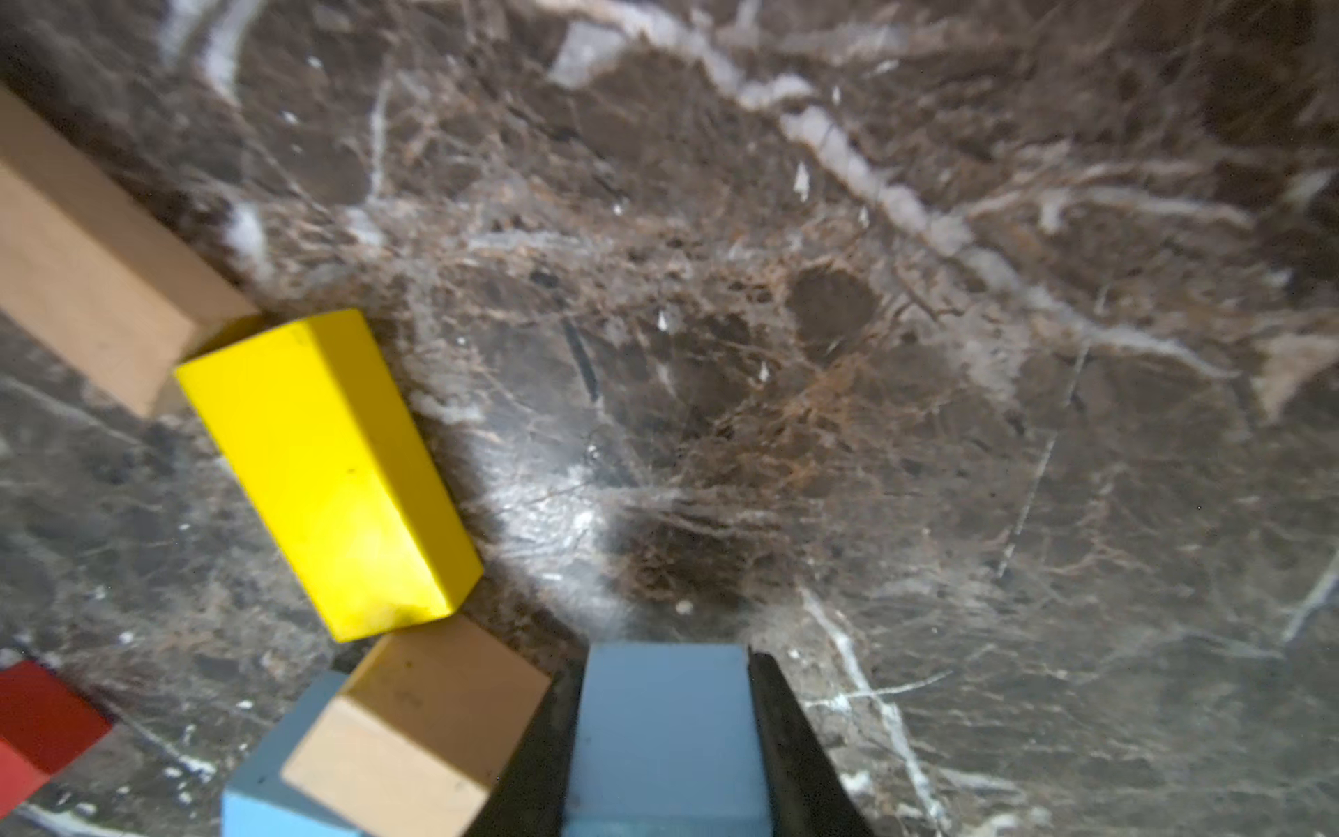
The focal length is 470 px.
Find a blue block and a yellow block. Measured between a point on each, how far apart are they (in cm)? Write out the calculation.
Blue block: pixel (667, 757), depth ≈ 7.3 cm
Yellow block: pixel (300, 405), depth ≈ 8.5 cm
Offset across the image ≈ 8.4 cm
Depth offset = 8.5 − 7.3 = 1.2 cm
Distance = √(offset across the image² + depth offset²) = √(8.4² + 1.2²) = 8.5 cm
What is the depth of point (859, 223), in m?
0.08
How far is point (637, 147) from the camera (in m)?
0.08
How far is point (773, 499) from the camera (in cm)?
10.1
